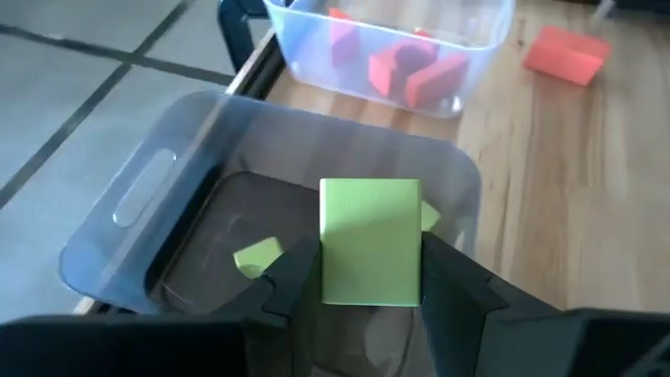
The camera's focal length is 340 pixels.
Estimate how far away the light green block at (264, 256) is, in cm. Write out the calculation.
Real span ≈ 2.9 cm
Edges: (238, 268), (280, 249)
Span in the image = sqrt((280 - 238)^2 + (268 - 249)^2) = 46 px
Distance from the camera = focal length * real span / span in the image = 340 * 2.9 / 46 = 21.4 cm
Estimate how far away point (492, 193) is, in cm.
27.1
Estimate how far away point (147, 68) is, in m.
1.591
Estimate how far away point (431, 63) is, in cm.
27.0
